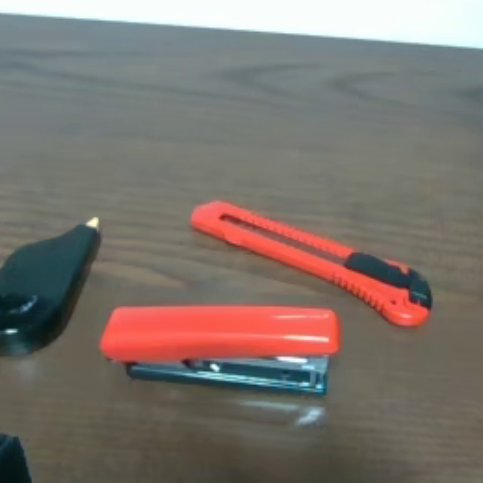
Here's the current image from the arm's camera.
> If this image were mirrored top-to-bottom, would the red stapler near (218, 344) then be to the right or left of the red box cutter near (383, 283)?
Left.
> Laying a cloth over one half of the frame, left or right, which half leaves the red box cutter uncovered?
Left.
